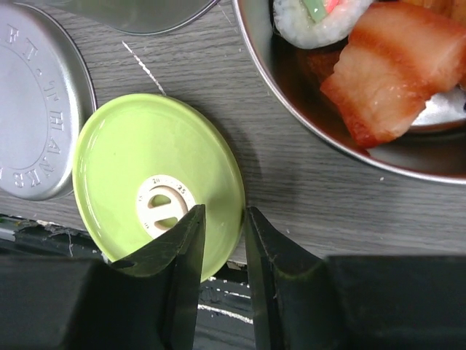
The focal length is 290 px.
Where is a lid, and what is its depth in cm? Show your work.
Pixel: (47, 98)
Edge pixels: (47, 15), (47, 198)
Span in pixels = 198 − 15 = 183 px
Actual span ≈ 12.0 cm
Distance = focal length × actual span / span in pixels = 290 × 12.0 / 183 = 19.0 cm
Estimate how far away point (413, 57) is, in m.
0.07
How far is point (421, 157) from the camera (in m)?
0.08
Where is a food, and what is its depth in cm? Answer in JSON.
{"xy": [403, 56], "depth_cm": 7.3}
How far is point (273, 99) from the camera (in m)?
0.14
